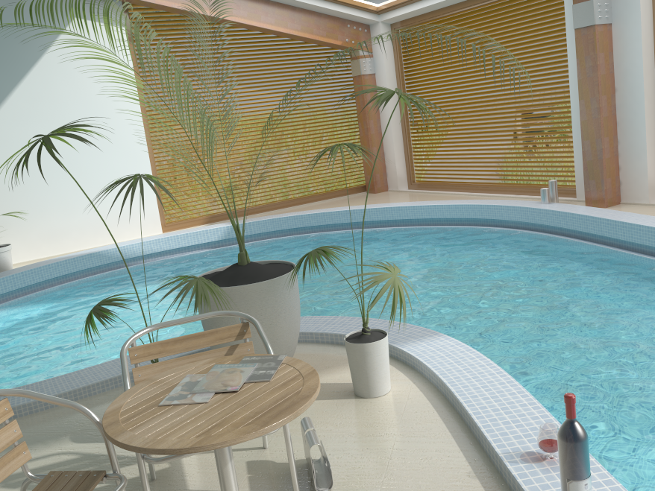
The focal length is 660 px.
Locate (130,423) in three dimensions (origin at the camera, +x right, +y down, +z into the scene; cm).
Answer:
(-60, 54, 203)

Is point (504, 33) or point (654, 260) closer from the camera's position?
point (654, 260)

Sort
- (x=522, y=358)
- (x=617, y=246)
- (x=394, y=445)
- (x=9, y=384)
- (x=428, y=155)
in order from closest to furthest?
1. (x=394, y=445)
2. (x=522, y=358)
3. (x=9, y=384)
4. (x=617, y=246)
5. (x=428, y=155)

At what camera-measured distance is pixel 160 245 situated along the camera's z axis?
996cm

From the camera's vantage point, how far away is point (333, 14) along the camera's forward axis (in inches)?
451

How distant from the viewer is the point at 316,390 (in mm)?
2094

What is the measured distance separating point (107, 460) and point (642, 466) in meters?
2.61

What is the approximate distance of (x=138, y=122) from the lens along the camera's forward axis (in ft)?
34.0

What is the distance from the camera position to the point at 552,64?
9312mm

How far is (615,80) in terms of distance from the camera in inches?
314

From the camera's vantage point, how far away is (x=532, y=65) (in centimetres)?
956

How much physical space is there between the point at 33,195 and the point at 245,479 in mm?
7979

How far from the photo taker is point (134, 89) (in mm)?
10279

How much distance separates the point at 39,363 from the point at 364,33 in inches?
331

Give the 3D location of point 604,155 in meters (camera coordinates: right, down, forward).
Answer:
(3.37, -1.10, 8.02)

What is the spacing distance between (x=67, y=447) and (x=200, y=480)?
37.9 inches

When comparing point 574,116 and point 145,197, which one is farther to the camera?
point 145,197

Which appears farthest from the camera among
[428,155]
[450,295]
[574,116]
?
[428,155]

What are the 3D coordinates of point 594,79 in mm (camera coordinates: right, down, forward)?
(3199, -1990, 7863)

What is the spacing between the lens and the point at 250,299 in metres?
3.93

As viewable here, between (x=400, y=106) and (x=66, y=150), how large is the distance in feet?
19.0

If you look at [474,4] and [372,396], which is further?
[474,4]

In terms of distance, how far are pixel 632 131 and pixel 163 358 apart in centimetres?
624
